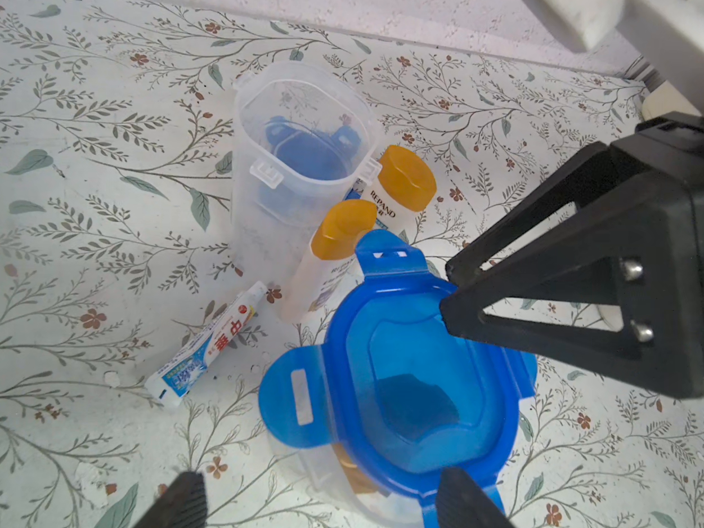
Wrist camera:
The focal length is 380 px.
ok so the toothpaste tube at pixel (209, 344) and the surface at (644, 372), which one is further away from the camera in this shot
the toothpaste tube at pixel (209, 344)
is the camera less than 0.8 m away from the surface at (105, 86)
yep
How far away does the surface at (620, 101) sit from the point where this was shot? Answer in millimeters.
~618 mm
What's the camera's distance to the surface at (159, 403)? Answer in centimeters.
~24.3 cm
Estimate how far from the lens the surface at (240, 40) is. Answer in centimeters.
~40.6 cm
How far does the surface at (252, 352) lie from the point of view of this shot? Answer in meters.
~0.277 m
